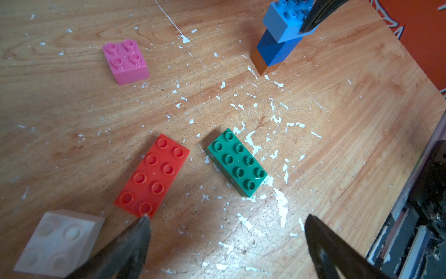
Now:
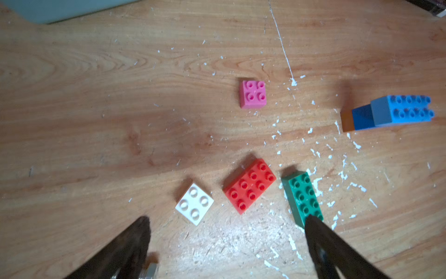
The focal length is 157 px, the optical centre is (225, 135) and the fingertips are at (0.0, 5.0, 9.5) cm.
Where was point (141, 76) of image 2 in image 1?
out of view
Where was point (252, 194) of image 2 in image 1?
[157, 185]
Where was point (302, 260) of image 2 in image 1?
[265, 236]
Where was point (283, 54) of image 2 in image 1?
[161, 12]
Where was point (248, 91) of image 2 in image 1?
[113, 55]
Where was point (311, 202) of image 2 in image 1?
[245, 160]
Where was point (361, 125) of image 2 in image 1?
[269, 55]
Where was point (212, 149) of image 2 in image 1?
[87, 152]
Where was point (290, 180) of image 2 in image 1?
[210, 145]
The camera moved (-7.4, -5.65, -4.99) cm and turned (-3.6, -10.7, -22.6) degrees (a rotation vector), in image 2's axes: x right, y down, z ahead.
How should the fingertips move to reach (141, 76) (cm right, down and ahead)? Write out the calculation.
Match in image 1: out of view, so can't triangulate
Depth ≈ 20.3 cm
Right of the camera ≈ -10.9 cm
Down from the camera ≈ -7.1 cm
From the fingertips = (right, down, depth) - fingertips = (-10.9, -7.1, 20.3) - (0.0, 5.0, 9.5) = (-10.9, -12.1, 10.8) cm
Between the fingers? no
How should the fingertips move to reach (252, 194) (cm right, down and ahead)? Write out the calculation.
Match in image 1: (157, 185)
Lens distortion: small
With the camera's turn undone = (157, 185) rotated by (3.6, 10.7, 22.6) degrees = (179, 150)
Shift in x = 179 - 252 = -73 px
Pixels from centre = 179 - 225 = -46 px
Depth = (focal length * move right - pixels from centre * move ahead) / shift = (157 * (-7.4) - (-46) * (-4.99)) / (-73) = (-1161.8 - 229.54) / (-73) = -1391.34 / (-73) = 19.1 cm
Right of the camera ≈ 3.3 cm
Down from the camera ≈ 6.8 cm
From the fingertips = (right, down, depth) - fingertips = (3.3, 6.8, 19.1) - (0.0, 5.0, 9.5) = (3.3, 1.8, 9.6) cm
Between the fingers? no
